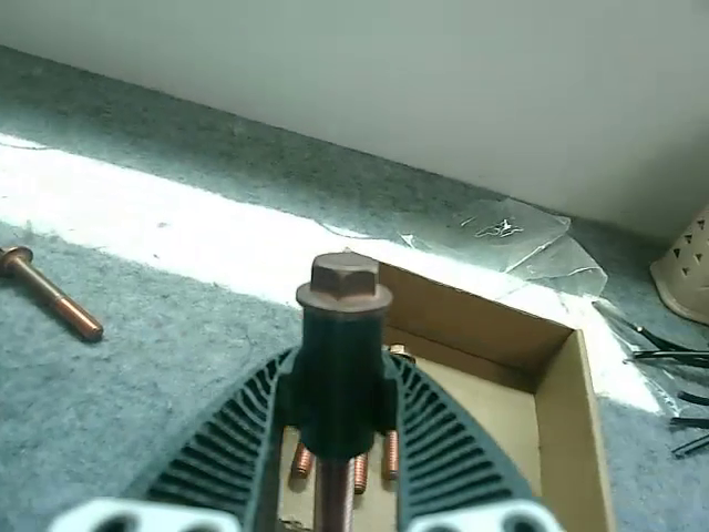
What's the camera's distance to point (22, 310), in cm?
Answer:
Roughly 26.6 centimeters
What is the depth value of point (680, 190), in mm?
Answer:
Roughly 483 millimeters
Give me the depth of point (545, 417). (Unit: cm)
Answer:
Roughly 29.7 centimeters
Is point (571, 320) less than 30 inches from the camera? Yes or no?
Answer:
Yes
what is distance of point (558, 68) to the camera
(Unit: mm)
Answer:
Roughly 421 millimeters
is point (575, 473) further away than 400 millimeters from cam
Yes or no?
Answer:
No
